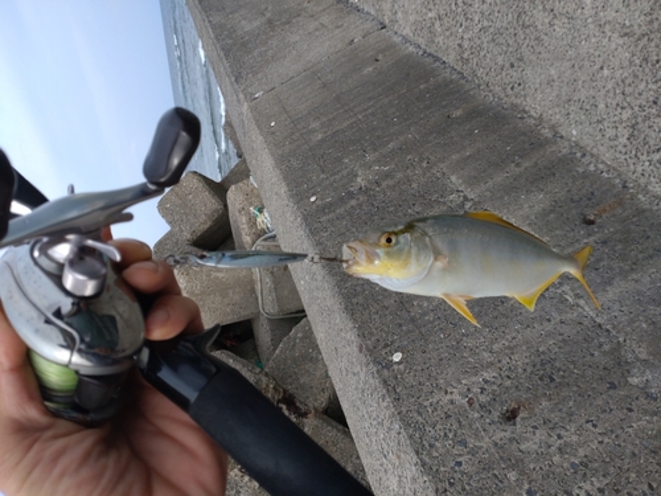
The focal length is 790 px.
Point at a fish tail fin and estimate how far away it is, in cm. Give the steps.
Pixel: (579, 270)
Edge pixels: (579, 250), (596, 307)
Span in pixels = √((596 - 579)² + (307 - 250)²) = 59 px
Physical span ≈ 4.5 cm
Distance = focal length · physical span / span in pixels = 790 · 4.5 / 59 = 60.3 cm
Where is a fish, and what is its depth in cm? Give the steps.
Pixel: (463, 259)
Edge pixels: (344, 251), (582, 267)
Span in pixels = √((582 - 344)² + (267 - 251)²) = 239 px
Physical span ≈ 16.5 cm
Distance = focal length · physical span / span in pixels = 790 · 16.5 / 239 = 54.5 cm
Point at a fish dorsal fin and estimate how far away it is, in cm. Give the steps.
Pixel: (499, 221)
Edge pixels: (464, 213), (545, 244)
Span in pixels = √((545 - 464)² + (244 - 213)²) = 87 px
Physical span ≈ 6.3 cm
Distance = focal length · physical span / span in pixels = 790 · 6.3 / 87 = 57.2 cm
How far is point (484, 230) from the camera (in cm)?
55.1
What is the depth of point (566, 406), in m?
0.69
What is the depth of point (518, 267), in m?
0.55
